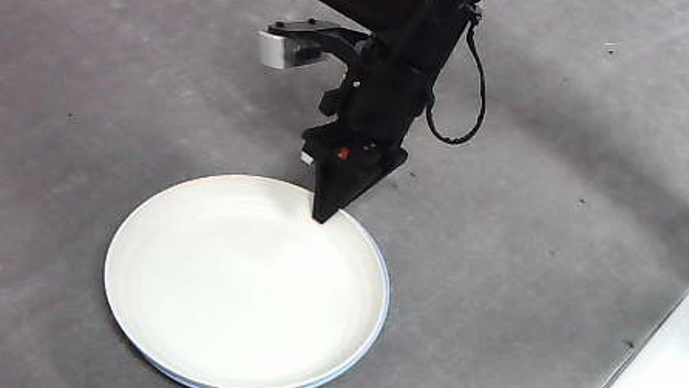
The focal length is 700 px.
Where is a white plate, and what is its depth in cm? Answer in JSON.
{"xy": [249, 299], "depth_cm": 53.1}
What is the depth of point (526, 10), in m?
0.853
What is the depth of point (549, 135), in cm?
72.3
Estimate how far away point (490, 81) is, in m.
0.760
